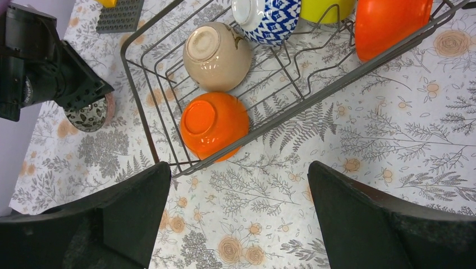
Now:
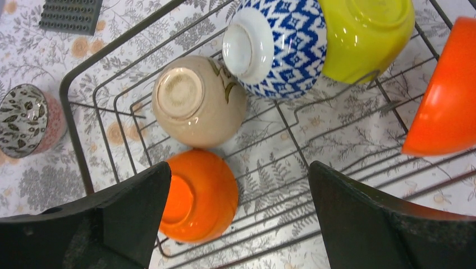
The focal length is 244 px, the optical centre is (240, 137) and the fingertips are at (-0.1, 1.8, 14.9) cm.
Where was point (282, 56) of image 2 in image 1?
[270, 1]
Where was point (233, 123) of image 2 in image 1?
[242, 67]
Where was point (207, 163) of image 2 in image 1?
[225, 98]
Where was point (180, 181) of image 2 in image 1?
[205, 104]
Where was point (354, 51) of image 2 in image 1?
out of view
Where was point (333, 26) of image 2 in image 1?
out of view
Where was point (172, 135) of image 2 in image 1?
[198, 79]
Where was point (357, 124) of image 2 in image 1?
[337, 61]
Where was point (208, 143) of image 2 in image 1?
[224, 83]
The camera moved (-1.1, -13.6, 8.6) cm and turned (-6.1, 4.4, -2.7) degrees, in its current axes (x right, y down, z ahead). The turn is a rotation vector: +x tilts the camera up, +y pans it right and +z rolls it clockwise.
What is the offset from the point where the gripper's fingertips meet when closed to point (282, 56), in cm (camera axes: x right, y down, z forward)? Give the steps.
In image 1: (270, 1)
Lens distortion: small
With the camera's turn undone = (270, 1) rotated by (6.1, -4.4, 2.7) degrees = (260, -33)
Parallax in y = -33 − 56 = -89 px
Pixels from centre = -33 − 137 = -170 px
Depth = (focal length × move down − pixels from centre × move ahead) / parallax = (244 × (-13.6) − (-170) × 8.6) / (-89) = (-3318.4 − (-1462)) / (-89) = -1856.4 / (-89) = 20.9 cm
Right of the camera = (x − centre x) × depth / focal length = (282 − 240) × 20.9 / 244 = 3.6 cm
Down from the camera = (y − centre y) × depth / focal length = (56 − 137) × 20.9 / 244 = -6.9 cm
Offset = (right, down, depth) − fingertips = (3.6, -6.9, 20.9) − (-0.1, 1.8, 14.9) = (3.7, -8.7, 6.0) cm
Between the fingers? no
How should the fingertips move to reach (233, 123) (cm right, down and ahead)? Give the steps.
In image 1: (242, 67)
Lens distortion: small
With the camera's turn undone = (242, 67) rotated by (6.1, -4.4, 2.7) degrees = (227, 37)
Parallax in y = 37 − 123 = -86 px
Pixels from centre = 37 − 137 = -100 px
Depth = (focal length × move down − pixels from centre × move ahead) / parallax = (244 × (-13.6) − (-100) × 8.6) / (-86) = (-3318.4 − (-860)) / (-86) = -2458.4 / (-86) = 28.6 cm
Right of the camera = (x − centre x) × depth / focal length = (233 − 240) × 28.6 / 244 = -0.8 cm
Down from the camera = (y − centre y) × depth / focal length = (123 − 137) × 28.6 / 244 = -1.6 cm
Offset = (right, down, depth) − fingertips = (-0.8, -1.6, 28.6) − (-0.1, 1.8, 14.9) = (-0.7, -3.4, 13.7) cm
Between the fingers? no
